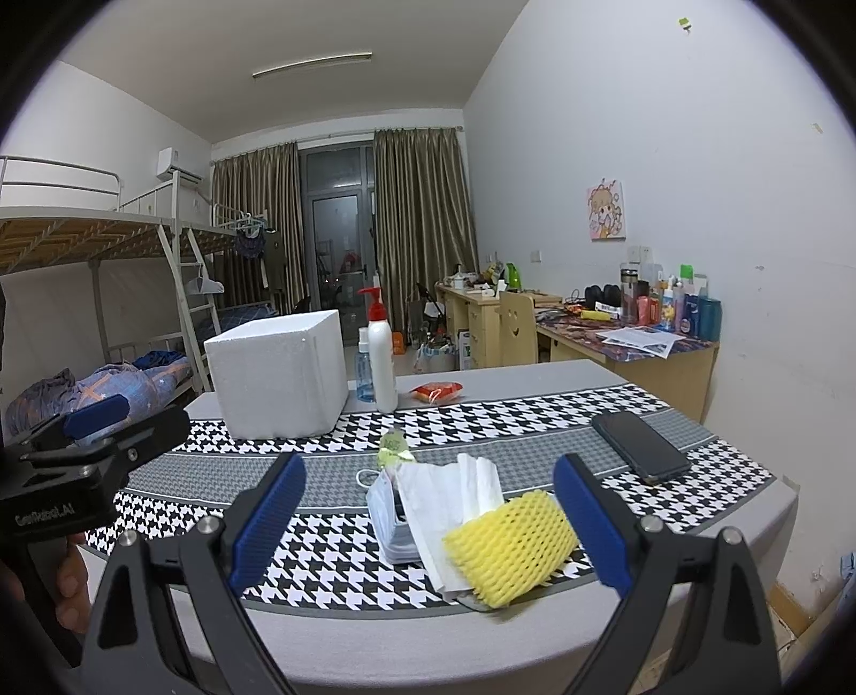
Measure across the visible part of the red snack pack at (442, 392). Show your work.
True size ≈ 8.4 cm
Endpoints: (411, 392), (459, 392)
Size in pixels = 459 - 411 = 48 px
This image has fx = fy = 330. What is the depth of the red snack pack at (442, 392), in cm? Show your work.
Distance from the camera = focal length · true size / size in pixels = 330 · 8.4 / 48 = 57.8 cm
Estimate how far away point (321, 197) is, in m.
3.63
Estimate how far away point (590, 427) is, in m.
0.43
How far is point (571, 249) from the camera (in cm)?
179.9
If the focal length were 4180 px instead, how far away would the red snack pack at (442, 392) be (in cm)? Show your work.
Distance from the camera = focal length · true size / size in pixels = 4180 · 8.4 / 48 = 731.5 cm
